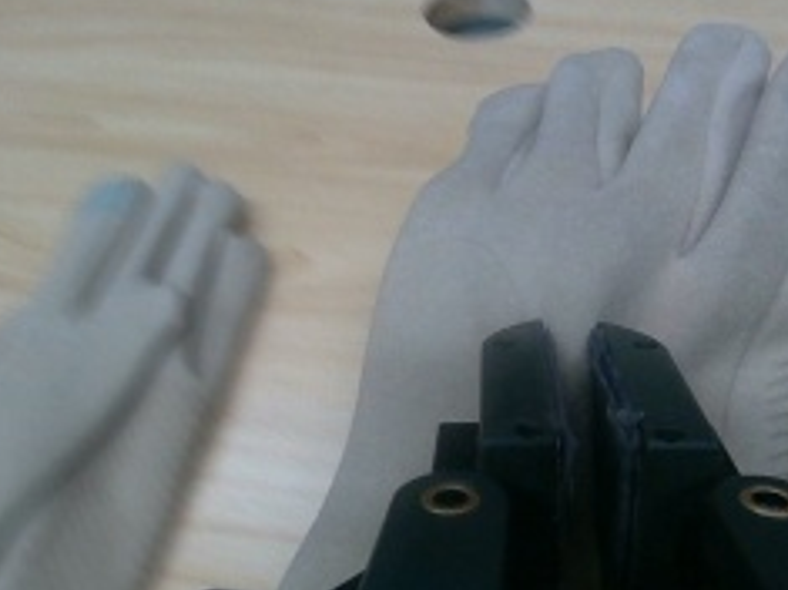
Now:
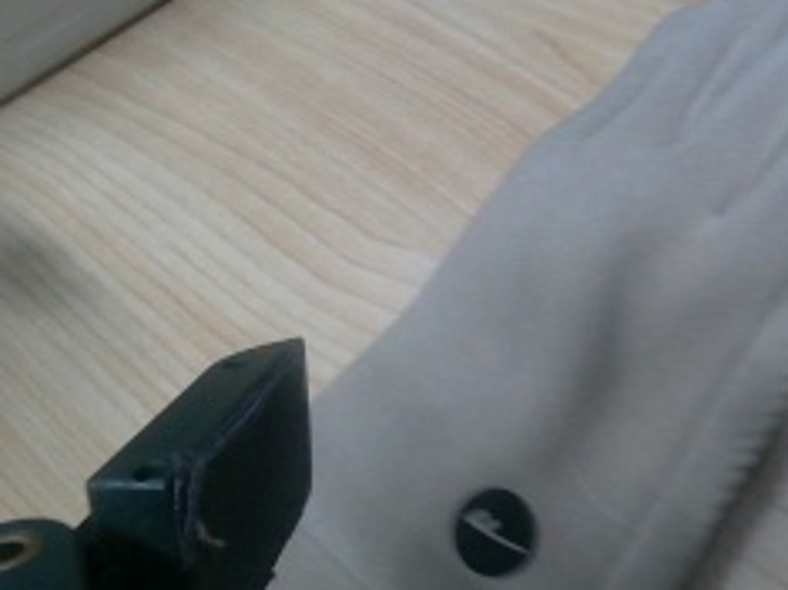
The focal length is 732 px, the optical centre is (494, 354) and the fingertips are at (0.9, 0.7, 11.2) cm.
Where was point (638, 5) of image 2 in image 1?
[51, 164]
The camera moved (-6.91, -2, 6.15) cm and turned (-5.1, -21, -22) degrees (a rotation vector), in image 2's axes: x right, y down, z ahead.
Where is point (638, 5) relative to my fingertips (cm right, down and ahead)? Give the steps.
Same point in image 1: (51, 164)
Lens distortion: small
Corrected for the turn = (51, 164) rotated by (5.1, 21, 22) degrees = (450, 28)
Disparity in x = 450 - 638 = -188 px
Pixels from centre = 450 - 494 = -44 px
Depth = (focal length * move right - pixels from centre * move ahead) / disparity = (732 * (-6.91) - (-44) * 6.15) / (-188) = (-5058.12 - (-270.6)) / (-188) = -4787.52 / (-188) = 25.5 cm
Right of the camera: about 5.1 cm
Down from the camera: about -12.3 cm
From the fingertips = (right, down, depth) - fingertips = (5.1, -12.3, 25.5) - (0.9, 0.7, 11.2) = (4.2, -13.0, 14.3) cm
Is that point where the fingertips would close? no
